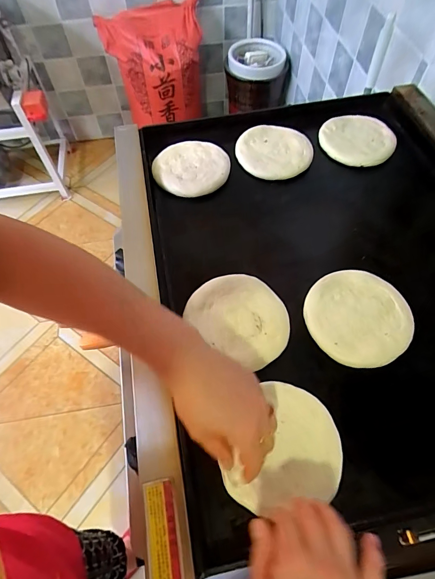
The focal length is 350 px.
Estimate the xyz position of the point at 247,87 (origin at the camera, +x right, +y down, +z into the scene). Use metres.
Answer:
(0.137, -0.929, 1.589)

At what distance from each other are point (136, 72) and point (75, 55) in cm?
32.2

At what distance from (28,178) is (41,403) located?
44.32 inches

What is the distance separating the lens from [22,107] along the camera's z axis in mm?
1296

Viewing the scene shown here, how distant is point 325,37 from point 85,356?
1.563 meters

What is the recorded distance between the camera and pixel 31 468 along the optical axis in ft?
3.716

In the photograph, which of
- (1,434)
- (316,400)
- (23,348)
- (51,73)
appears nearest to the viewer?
(316,400)

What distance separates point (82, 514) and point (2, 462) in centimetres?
33.3

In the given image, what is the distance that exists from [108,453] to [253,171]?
3.367 ft

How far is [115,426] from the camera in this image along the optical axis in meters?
1.196

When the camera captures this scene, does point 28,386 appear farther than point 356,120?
Yes

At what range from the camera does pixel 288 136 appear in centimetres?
62.2

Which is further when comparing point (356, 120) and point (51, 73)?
point (51, 73)

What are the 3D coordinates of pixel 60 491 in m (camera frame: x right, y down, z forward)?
(-0.505, 0.648, 1.111)

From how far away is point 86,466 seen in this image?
1134 mm

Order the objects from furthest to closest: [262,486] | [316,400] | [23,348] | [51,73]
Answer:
[51,73] > [23,348] > [316,400] > [262,486]

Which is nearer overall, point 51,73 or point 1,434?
point 1,434

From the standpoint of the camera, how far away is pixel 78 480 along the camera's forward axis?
3.661ft

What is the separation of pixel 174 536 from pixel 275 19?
7.202 ft

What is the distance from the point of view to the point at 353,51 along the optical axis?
115.8cm

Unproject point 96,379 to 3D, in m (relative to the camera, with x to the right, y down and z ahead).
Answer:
(-0.451, 0.335, 1.290)

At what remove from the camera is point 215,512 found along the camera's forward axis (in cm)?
35.3

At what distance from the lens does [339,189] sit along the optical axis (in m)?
0.584
